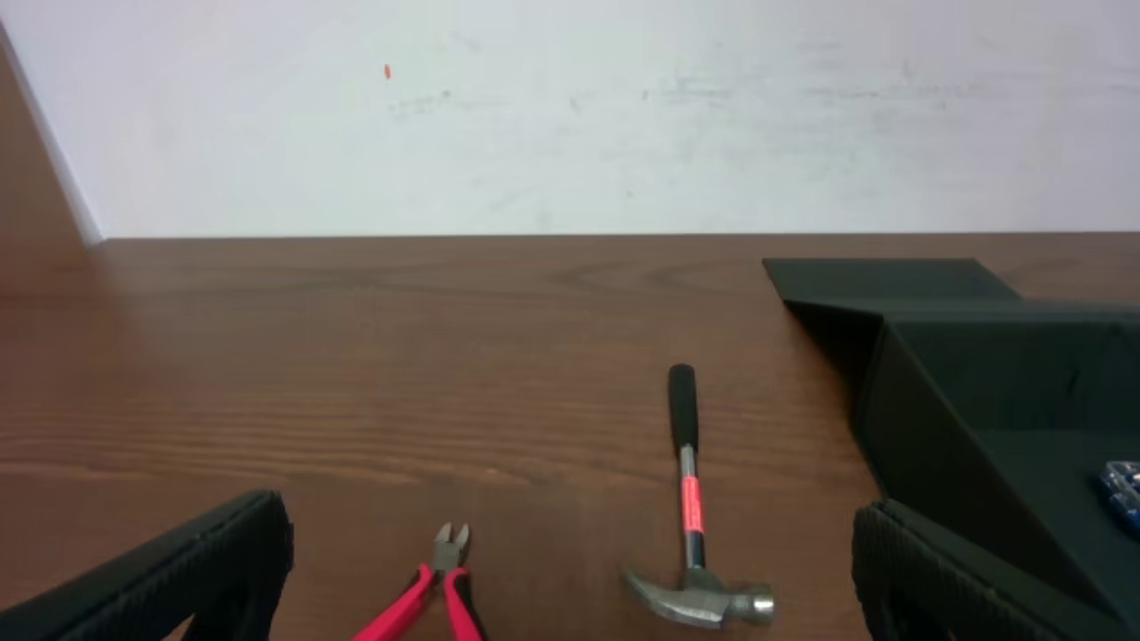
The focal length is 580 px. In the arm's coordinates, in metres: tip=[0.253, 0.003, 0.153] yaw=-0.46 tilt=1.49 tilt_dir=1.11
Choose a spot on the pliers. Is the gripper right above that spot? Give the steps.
Pliers: pixel (424, 579)
Going straight down, the gripper lands: below the image
Gap right in the image ≈ -0.070 m
Gap up in the image ≈ 0.099 m
Image right, in the arm's axes = (cos(yaw), sin(yaw)) = (cos(-0.46), sin(-0.46)) = (0.896, -0.444)
Image up, in the arm's axes = (-sin(yaw), cos(yaw)) = (0.444, 0.896)
Move = gap right * image right + gap up * image up = -0.070 * (0.896, -0.444) + 0.099 * (0.444, 0.896) = (-0.019, 0.120) m
Target = tip + move = (0.253, 0.003) + (-0.019, 0.120) = (0.234, 0.123) m
Length of the move = sqrt((-0.019)^2 + 0.120^2) = 0.121 m
Lined up (within 0.02 m)? 0.121 >= 0.02, so no
